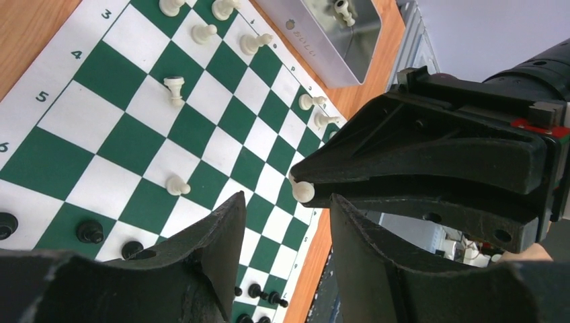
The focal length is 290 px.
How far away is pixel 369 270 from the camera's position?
77mm

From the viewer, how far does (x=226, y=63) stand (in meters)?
0.283

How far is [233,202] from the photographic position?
12.3 centimetres

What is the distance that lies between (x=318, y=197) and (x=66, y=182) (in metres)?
0.171

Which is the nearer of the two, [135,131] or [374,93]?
[135,131]

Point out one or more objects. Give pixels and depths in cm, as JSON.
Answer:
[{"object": "silver tin", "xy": [322, 34], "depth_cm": 31.5}]

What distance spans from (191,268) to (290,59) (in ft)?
1.055

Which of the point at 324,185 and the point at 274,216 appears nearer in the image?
the point at 324,185

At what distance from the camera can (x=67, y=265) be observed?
3.4cm

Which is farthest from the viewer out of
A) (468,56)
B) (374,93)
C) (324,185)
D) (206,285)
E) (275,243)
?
(468,56)

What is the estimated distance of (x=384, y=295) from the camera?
65 millimetres

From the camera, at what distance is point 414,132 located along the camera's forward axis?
0.554ft

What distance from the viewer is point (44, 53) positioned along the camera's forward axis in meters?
0.183

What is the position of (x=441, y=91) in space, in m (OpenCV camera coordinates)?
(0.088, -0.042, 0.167)

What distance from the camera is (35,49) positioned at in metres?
0.182

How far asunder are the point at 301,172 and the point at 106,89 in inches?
6.14

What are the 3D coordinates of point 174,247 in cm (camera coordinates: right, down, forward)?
(-3.1, 2.3, 7.8)

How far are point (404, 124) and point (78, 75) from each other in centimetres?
21.8
